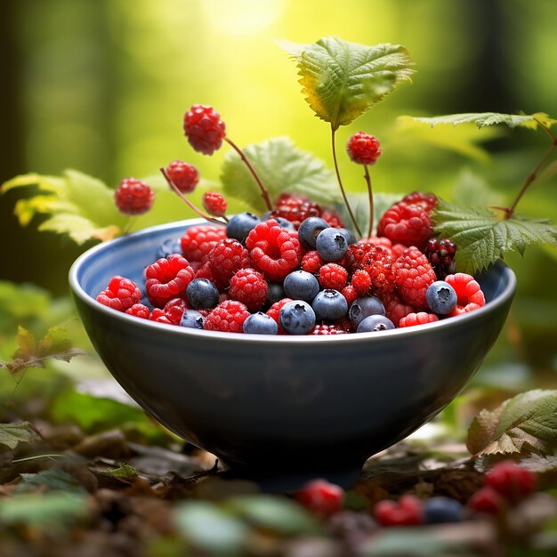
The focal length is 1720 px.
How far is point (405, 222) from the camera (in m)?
0.741
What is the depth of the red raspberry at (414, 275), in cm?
69.8
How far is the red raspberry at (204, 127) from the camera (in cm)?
74.1
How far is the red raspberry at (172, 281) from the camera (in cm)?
71.9
